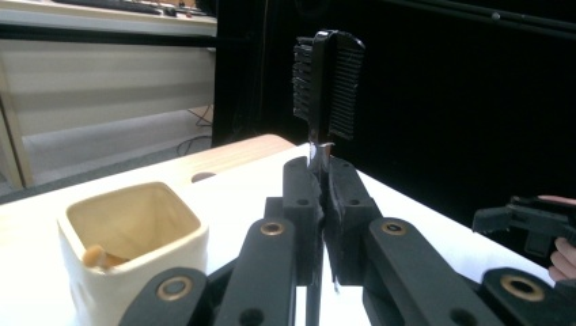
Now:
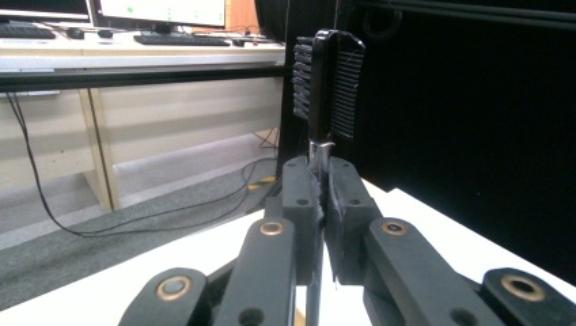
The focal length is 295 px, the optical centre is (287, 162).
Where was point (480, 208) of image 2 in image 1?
[392, 175]
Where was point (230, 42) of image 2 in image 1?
[161, 11]
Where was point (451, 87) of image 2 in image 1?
[369, 65]
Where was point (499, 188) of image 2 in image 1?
[407, 155]
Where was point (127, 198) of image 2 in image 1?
[42, 176]
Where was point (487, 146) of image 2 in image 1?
[397, 118]
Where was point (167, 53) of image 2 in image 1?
[86, 15]
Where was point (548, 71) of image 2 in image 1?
[442, 52]
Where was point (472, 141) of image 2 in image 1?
[386, 115]
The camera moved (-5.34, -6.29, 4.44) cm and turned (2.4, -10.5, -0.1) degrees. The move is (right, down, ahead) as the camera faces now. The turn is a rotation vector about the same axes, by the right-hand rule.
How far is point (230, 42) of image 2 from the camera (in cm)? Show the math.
Match in image 1: (161, 11)
Lens distortion: small
Corrected for the turn = (161, 11) rotated by (-2.4, 10.5, 0.1) degrees = (223, 34)
Disparity in y = 34 − 42 = -8 px, too small to triangulate
Depth ≈ 154.0 cm
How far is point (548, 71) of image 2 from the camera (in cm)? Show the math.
Match in image 1: (442, 52)
Lens distortion: small
Corrected for the turn = (442, 52) rotated by (-2.4, 10.5, 0.1) degrees = (516, 53)
Disparity in x = 516 − 548 = -32 px
Pixels from centre = 516 − 287 = 229 px
Depth = (focal length × move right − pixels from centre × move ahead) / disparity = (295 × (-5.34) − 229 × 4.44) / (-32) = (-1575.3 − 1016.76) / (-32) = -2592.06 / (-32) = 81.0 cm
